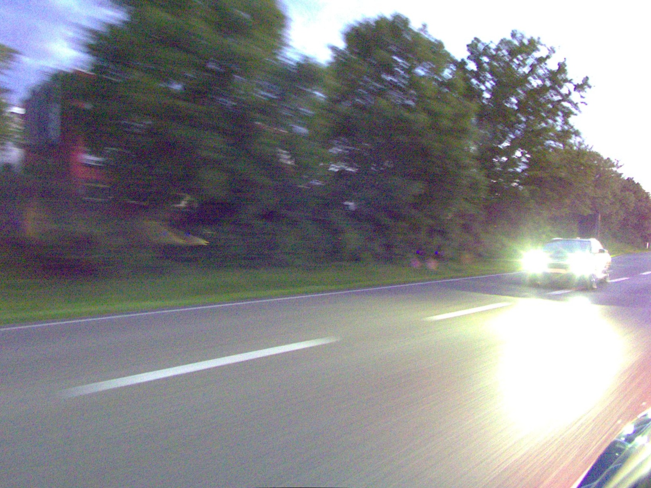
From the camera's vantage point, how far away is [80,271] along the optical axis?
12574mm

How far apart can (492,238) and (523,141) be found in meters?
7.66

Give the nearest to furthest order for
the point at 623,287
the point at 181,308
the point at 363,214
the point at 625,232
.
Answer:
the point at 181,308 < the point at 623,287 < the point at 363,214 < the point at 625,232

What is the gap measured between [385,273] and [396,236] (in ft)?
12.5

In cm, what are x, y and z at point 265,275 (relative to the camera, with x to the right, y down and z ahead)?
(-199, 102, 1332)

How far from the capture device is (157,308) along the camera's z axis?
8.26 m

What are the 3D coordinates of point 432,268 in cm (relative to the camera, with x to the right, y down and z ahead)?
(519, 114, 2003)

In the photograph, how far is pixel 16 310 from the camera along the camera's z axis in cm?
810

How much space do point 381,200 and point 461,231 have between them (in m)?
9.30

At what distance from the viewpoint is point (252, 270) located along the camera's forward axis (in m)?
14.1

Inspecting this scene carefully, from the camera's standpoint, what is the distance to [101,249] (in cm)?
1172

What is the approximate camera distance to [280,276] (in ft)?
46.0

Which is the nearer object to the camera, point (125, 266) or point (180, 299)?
point (180, 299)

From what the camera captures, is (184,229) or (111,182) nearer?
(111,182)

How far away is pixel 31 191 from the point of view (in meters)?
11.0

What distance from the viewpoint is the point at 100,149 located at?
14.0m

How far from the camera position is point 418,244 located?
22828 mm

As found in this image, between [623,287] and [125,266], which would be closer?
[125,266]

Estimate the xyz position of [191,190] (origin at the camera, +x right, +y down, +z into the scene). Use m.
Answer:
(-4.51, -1.74, 13.29)

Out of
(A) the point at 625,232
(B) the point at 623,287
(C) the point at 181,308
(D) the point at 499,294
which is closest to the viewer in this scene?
(C) the point at 181,308

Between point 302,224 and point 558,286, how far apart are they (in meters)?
9.36

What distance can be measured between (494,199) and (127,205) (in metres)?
26.8

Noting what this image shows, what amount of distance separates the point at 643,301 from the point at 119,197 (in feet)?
48.7
